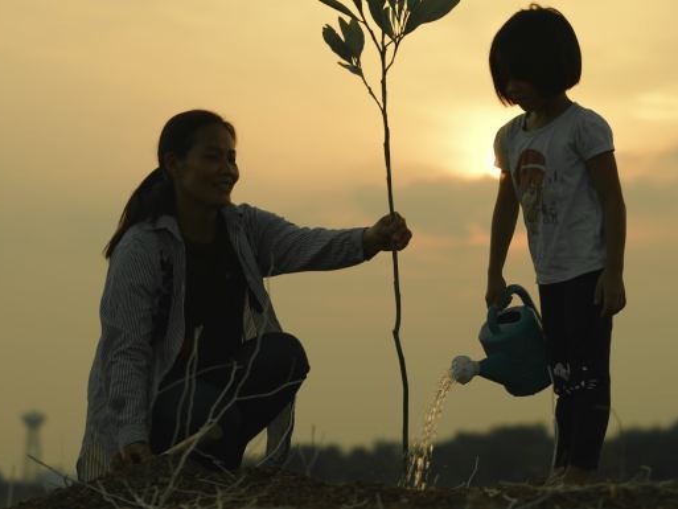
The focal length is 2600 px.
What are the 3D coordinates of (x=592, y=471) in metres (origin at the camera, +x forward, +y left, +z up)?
(8.92, -0.87, -0.74)

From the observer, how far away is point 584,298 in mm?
8701

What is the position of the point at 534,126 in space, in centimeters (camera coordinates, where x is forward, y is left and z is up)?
(907, -68, 45)

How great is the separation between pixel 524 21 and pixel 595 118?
1.43 feet

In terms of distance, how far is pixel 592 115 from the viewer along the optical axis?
8.75m

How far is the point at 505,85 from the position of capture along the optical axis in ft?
29.1

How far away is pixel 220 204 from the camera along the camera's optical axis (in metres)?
9.23

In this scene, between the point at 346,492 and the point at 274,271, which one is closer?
the point at 346,492

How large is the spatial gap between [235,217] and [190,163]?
0.60 meters

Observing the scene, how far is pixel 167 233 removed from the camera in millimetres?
9368

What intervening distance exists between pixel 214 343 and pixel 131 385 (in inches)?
25.2

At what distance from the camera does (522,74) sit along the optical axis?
875cm

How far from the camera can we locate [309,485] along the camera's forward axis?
27.5ft

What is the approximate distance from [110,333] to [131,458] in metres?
0.68

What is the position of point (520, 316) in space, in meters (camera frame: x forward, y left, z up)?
(9.51, -0.66, -0.23)

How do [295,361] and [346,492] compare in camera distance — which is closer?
[346,492]

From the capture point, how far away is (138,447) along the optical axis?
28.6ft

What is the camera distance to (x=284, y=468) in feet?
29.7

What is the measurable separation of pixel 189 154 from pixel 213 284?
0.57 metres

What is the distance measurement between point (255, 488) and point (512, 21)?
1.86 m

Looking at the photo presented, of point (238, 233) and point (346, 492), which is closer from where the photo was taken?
point (346, 492)
